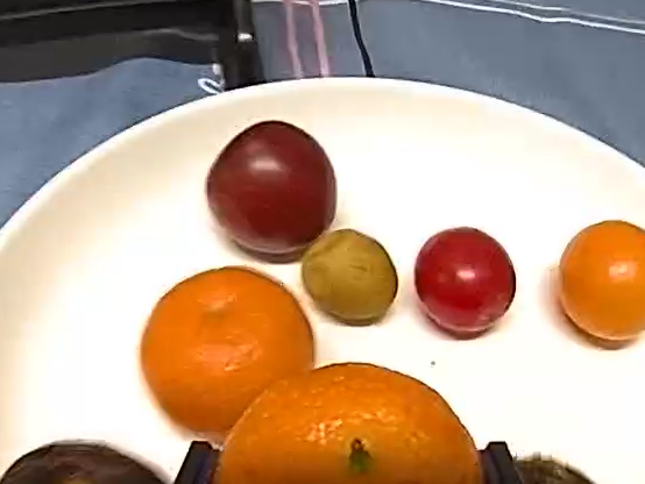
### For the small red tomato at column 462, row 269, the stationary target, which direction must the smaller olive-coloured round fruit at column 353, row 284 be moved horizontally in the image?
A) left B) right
B)

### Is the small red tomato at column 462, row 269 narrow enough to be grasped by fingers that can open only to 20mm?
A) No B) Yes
A)

